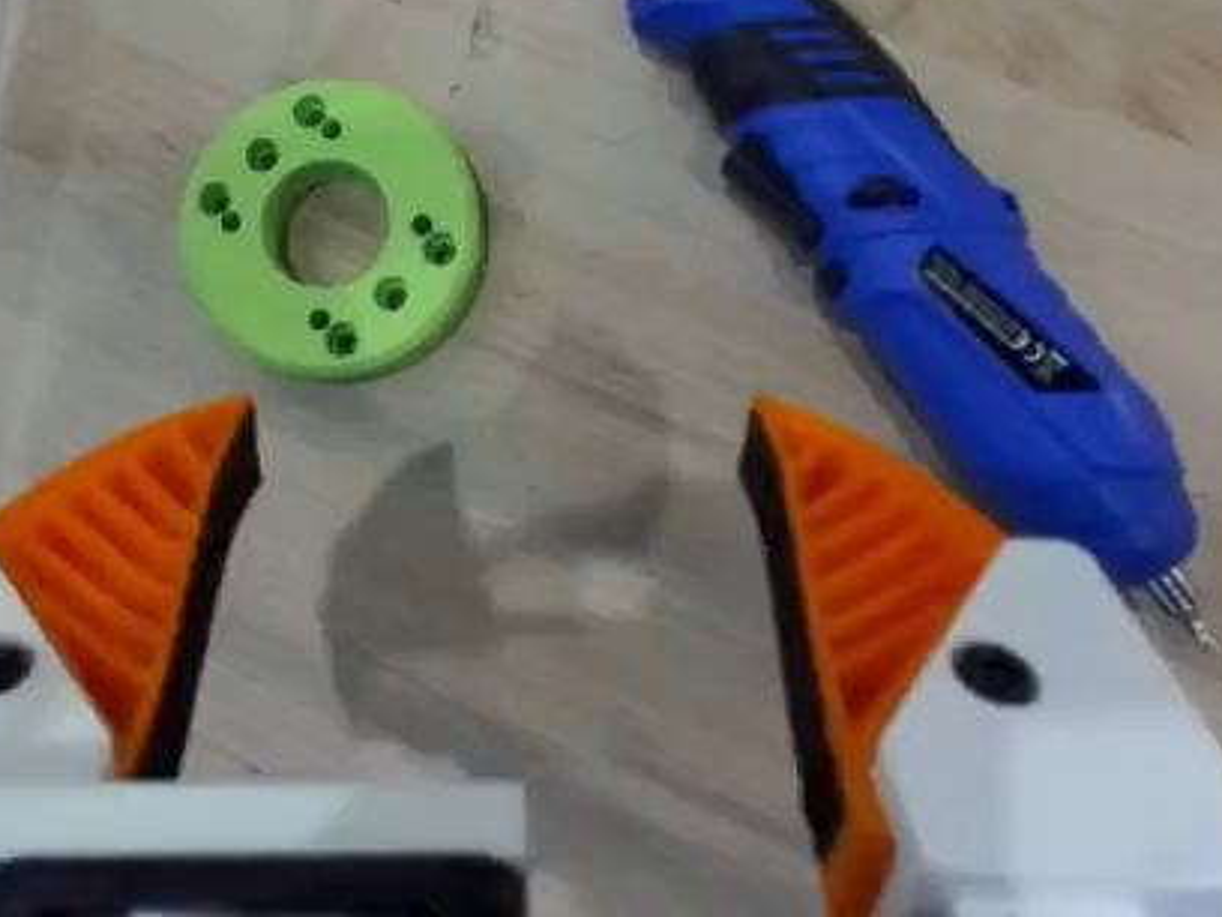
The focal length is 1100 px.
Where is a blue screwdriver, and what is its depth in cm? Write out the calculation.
Position in the image: (929, 289)
Endpoints: (867, 353), (1026, 231)
Size in the image = √((1026 − 867)² + (353 − 231)²) = 200 px
True size ≈ 5.0 cm
Distance from the camera = focal length × true size / size in the image = 1100 × 5.0 / 200 = 27.5 cm
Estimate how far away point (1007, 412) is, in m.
0.264
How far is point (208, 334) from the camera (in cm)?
33.9
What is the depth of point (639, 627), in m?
0.312
